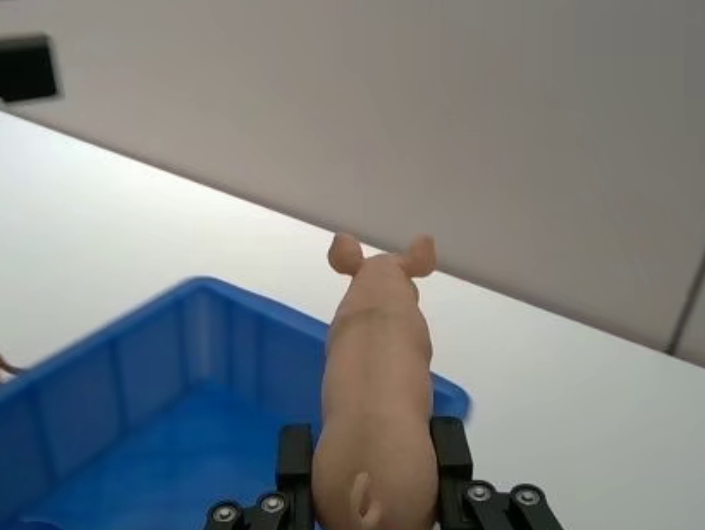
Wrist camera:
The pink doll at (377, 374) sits 16.0 centimeters from the camera.
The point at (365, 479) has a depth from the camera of 14.5 centimeters.
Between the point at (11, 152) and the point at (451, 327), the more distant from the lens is the point at (11, 152).
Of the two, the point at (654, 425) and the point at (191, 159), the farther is the point at (191, 159).
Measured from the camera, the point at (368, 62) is 53.3 centimeters away.
